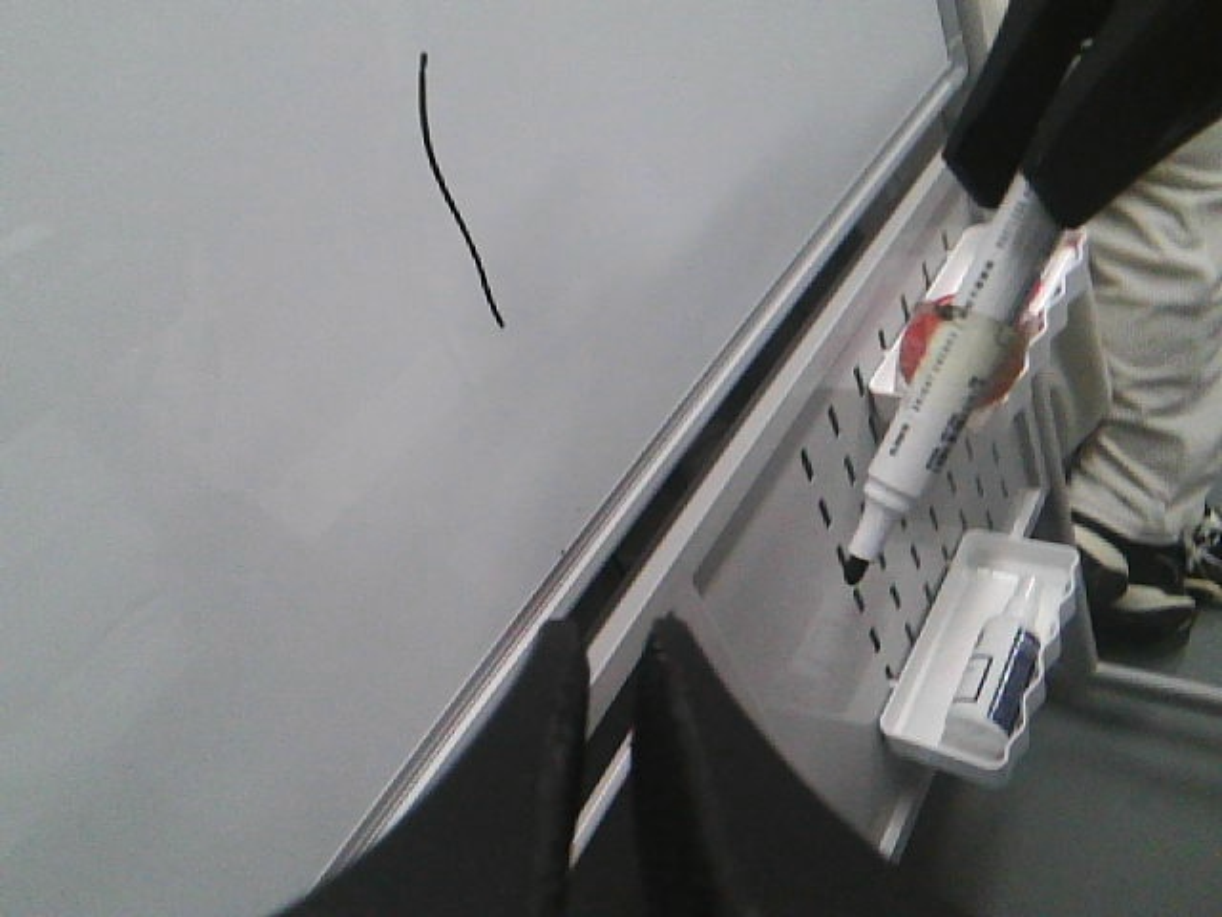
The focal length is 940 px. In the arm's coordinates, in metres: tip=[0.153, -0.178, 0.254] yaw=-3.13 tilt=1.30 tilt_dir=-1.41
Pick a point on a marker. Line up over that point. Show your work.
Marker: pixel (965, 354)
Going straight down, the gripper lands at: (608, 688)
Offset right in the picture ≈ 0.063 m
Offset up in the picture ≈ 0.099 m
Picture right, in the arm's axes = (cos(yaw), sin(yaw)) = (cos(-3.13), sin(-3.13)) = (-1.000, -0.012)
Picture up, in the arm's axes = (-sin(yaw), cos(yaw)) = (0.012, -1.000)
Move = offset right × picture right + offset up × picture up = 0.063 × (-1.000, -0.012) + 0.099 × (0.012, -1.000) = (-0.062, -0.100) m
Target = tip + move = (0.153, -0.178) + (-0.062, -0.100) = (0.091, -0.278) m
Distance to move = √((-0.062)² + (-0.100)²) = 0.118 m
Lined up to begin with (within 0.02 m)? 0.118 ≥ 0.02, so no
